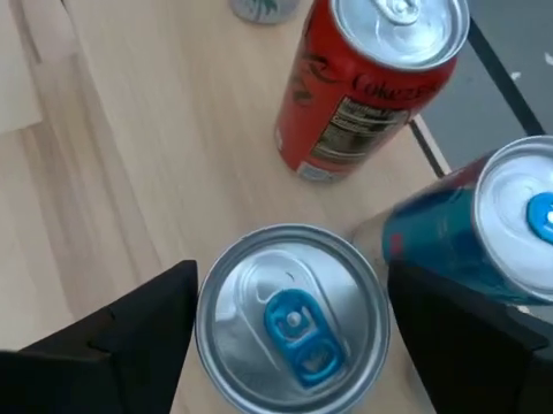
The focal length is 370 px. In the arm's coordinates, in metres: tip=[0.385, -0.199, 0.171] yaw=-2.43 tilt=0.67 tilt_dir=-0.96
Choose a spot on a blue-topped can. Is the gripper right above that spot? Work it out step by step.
Blue-topped can: at (516, 228)
Going straight down, the gripper lands at: (297, 273)
Gap right in the image ≈ 0.066 m
Gap up in the image ≈ 0.013 m
Image right, in the arm's axes = (cos(yaw), sin(yaw)) = (cos(-2.43), sin(-2.43)) = (-0.757, -0.653)
Image up, in the arm's axes = (-sin(yaw), cos(yaw)) = (0.653, -0.757)
Move = gap right × image right + gap up × image up = 0.066 × (-0.757, -0.653) + 0.013 × (0.653, -0.757) = (-0.041, -0.053) m
Target = tip + move = (0.385, -0.199) + (-0.041, -0.053) = (0.344, -0.252) m
Length of the move = √((-0.041)² + (-0.053)²) = 0.067 m
Lined up (within 0.02 m)? 0.067 ≥ 0.02, so no
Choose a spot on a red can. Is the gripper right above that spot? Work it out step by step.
Red can: at (381, 45)
Going straight down, the gripper lands at: (297, 273)
Gap right in the image ≈ 0.034 m
Gap up in the image ≈ 0.083 m
Image right, in the arm's axes = (cos(yaw), sin(yaw)) = (cos(-2.43), sin(-2.43)) = (-0.757, -0.653)
Image up, in the arm's axes = (-sin(yaw), cos(yaw)) = (0.653, -0.757)
Move = gap right × image right + gap up × image up = 0.034 × (-0.757, -0.653) + 0.083 × (0.653, -0.757) = (0.028, -0.085) m
Target = tip + move = (0.385, -0.199) + (0.028, -0.085) = (0.413, -0.284) m
Length of the move = √(0.028² + (-0.085)²) = 0.089 m
Lined up (within 0.02 m)? 0.089 ≥ 0.02, so no
